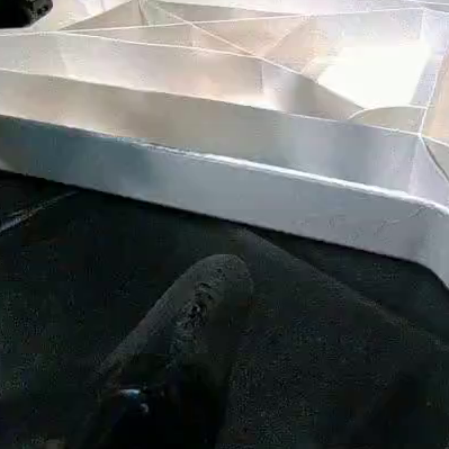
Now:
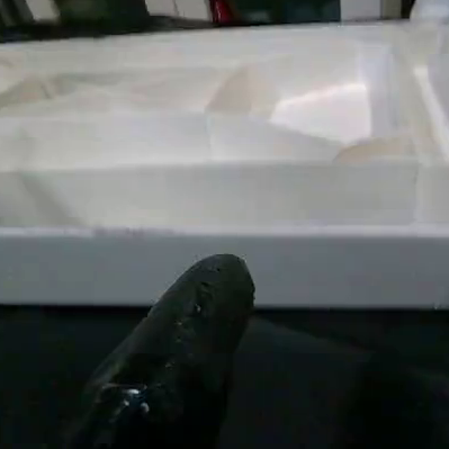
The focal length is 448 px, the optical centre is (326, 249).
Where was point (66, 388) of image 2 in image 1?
[111, 255]
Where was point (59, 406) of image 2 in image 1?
[104, 265]
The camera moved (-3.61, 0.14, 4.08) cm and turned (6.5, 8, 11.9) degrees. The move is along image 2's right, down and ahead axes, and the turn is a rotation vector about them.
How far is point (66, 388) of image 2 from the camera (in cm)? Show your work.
In image 1: (111, 255)
Lens distortion: small
Corrected for the turn = (111, 255) rotated by (-6.5, -8, -11.9) degrees = (37, 364)
Disparity in x = 37 - 66 = -29 px
Pixels from centre = 37 - 326 = -289 px
Depth = (focal length · move right - pixels from centre · move ahead) / disparity = (448 · (-3.61) - (-289) · 4.08) / (-29) = (-1617.28 - (-1179.12)) / (-29) = -438.16 / (-29) = 15.1 cm
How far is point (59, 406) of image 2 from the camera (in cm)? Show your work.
In image 1: (104, 265)
Lens distortion: small
Corrected for the turn = (104, 265) rotated by (-6.5, -8, -11.9) degrees = (30, 377)
Disparity in x = 30 - 59 = -29 px
Pixels from centre = 30 - 326 = -296 px
Depth = (focal length · move right - pixels from centre · move ahead) / disparity = (448 · (-3.61) - (-296) · 4.08) / (-29) = (-1617.28 - (-1207.68)) / (-29) = -409.6 / (-29) = 14.1 cm
